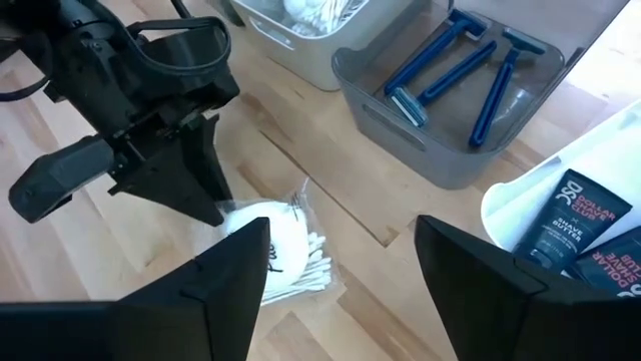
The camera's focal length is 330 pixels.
Relative to the gripper, the white bin at (x=301, y=53) is on the left.
The horizontal and vertical correction to target the grey bin at (x=431, y=146) is six centimetres to the right and zero centimetres up.
Measured against the claw, the small dark tube at (x=584, y=209) lies right.
Along where the gripper points, the separation between its tips and the white bin at (x=301, y=53) is twenty-one centimetres.
The small dark tube at (x=584, y=209) appears at a camera distance of twenty-three centimetres.
